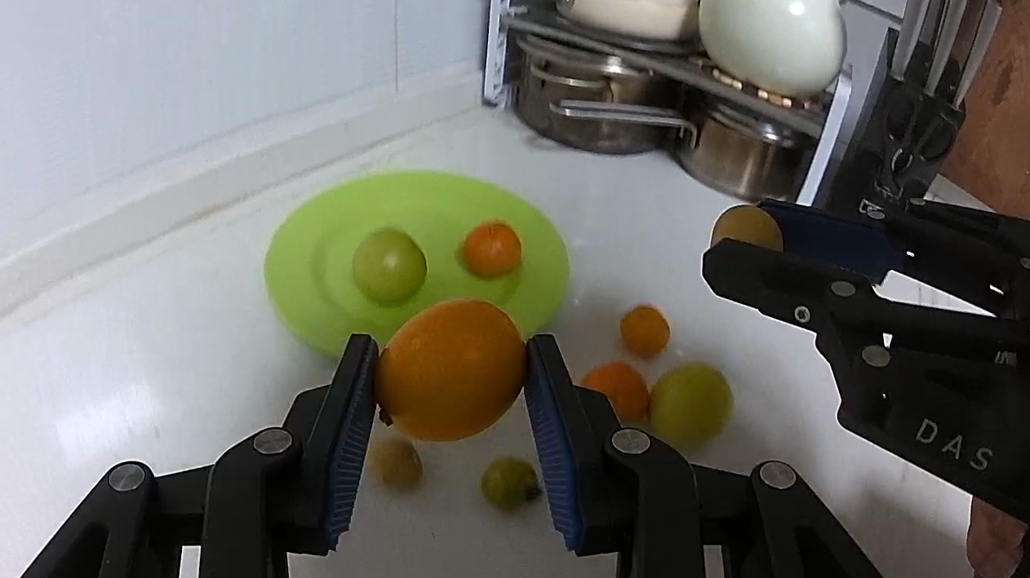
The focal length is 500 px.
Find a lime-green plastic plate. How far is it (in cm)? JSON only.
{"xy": [300, 249], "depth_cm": 37.0}
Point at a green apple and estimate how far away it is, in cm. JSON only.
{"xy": [388, 266], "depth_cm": 32.2}
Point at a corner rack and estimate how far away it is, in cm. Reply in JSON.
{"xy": [661, 49], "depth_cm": 45.2}
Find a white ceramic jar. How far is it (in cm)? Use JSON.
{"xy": [771, 24], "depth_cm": 34.6}
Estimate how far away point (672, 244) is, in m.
0.42
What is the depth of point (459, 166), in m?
0.51
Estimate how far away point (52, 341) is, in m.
0.29
